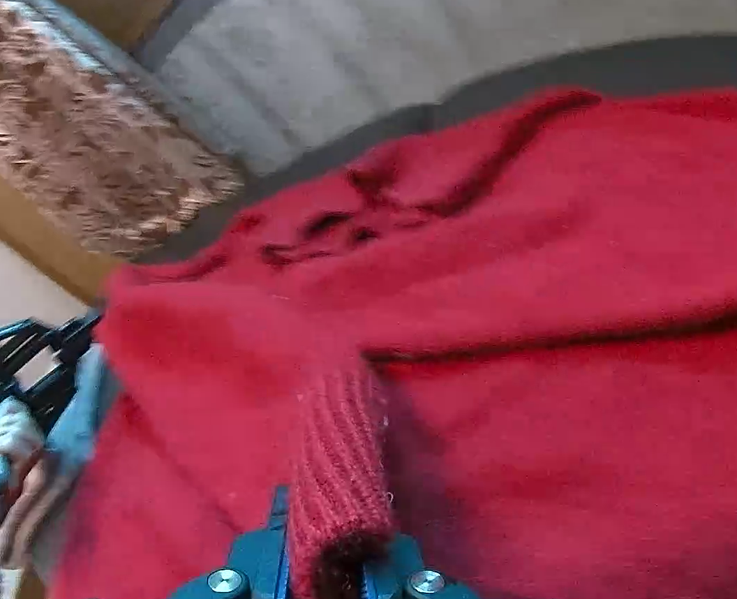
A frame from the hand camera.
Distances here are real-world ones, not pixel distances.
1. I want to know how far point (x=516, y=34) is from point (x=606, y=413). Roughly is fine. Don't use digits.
fifty-two centimetres
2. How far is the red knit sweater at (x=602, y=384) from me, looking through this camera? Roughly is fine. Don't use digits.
thirteen centimetres
